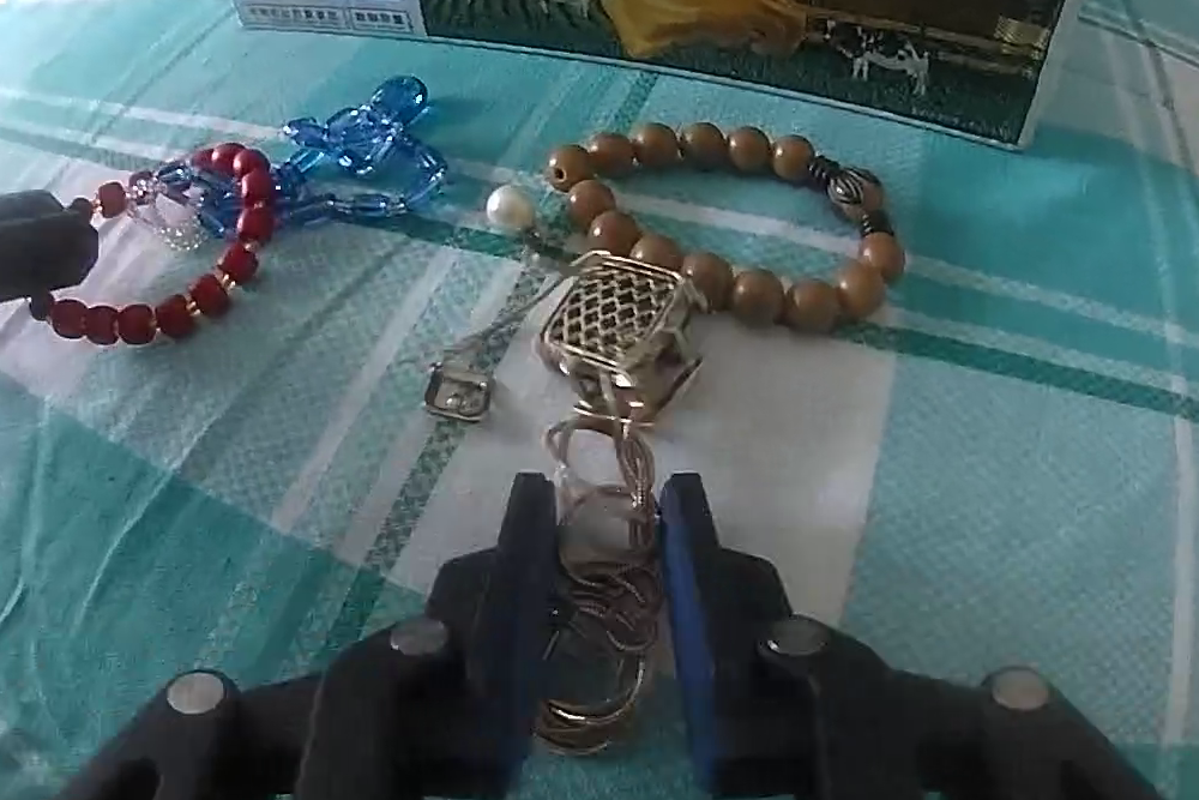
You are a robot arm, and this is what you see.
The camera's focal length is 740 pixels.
From the viewpoint of this photo, the gold lattice charm is 5in away.
The scene depth at the bedspread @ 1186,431 is 5in.
The camera's distance to the pearl @ 506,209 comes out to 6in.
